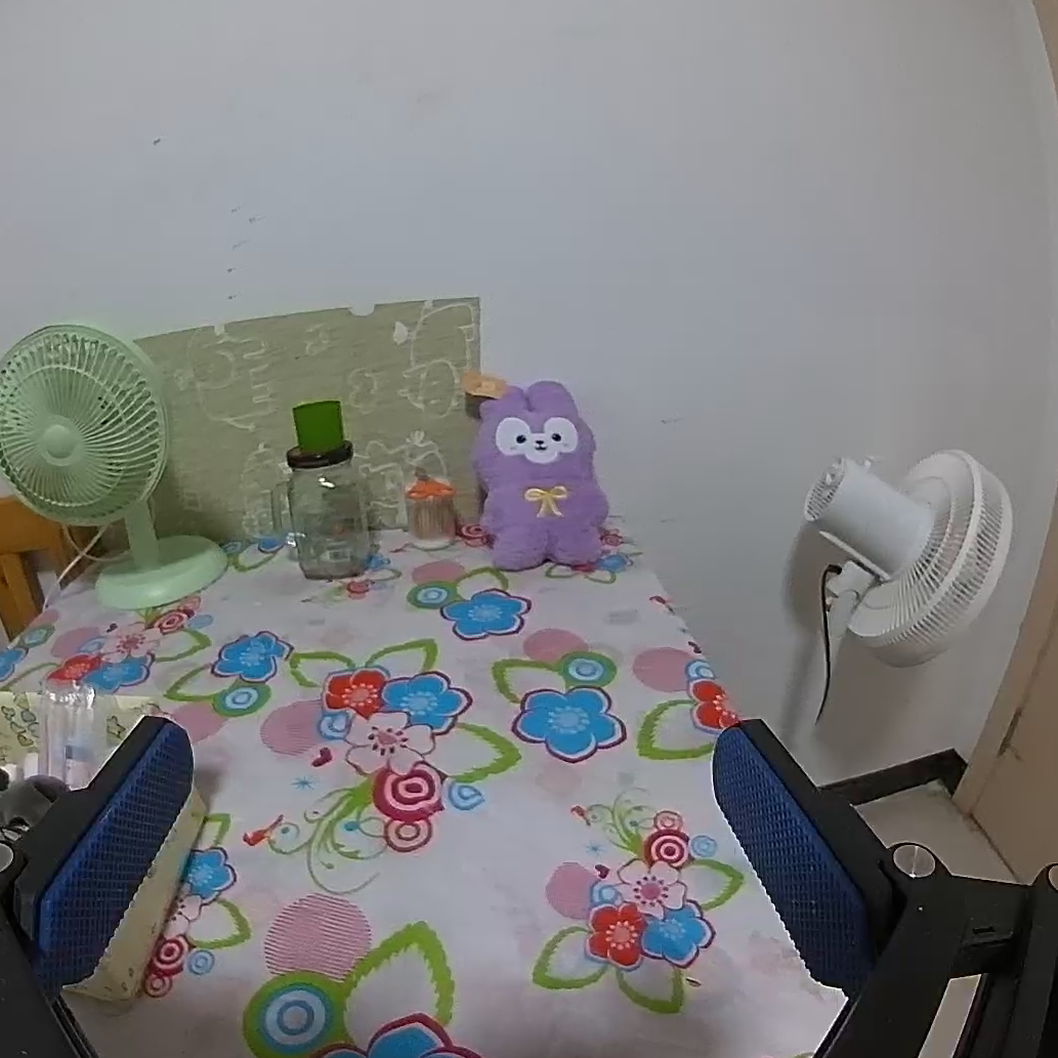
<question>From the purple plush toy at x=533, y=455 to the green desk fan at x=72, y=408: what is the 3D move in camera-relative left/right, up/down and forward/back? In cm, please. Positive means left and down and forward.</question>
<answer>45.4, -3.6, -15.0</answer>
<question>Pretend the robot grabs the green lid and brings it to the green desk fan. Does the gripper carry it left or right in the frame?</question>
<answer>left</answer>
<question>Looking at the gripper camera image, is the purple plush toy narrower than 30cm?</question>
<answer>Yes.</answer>
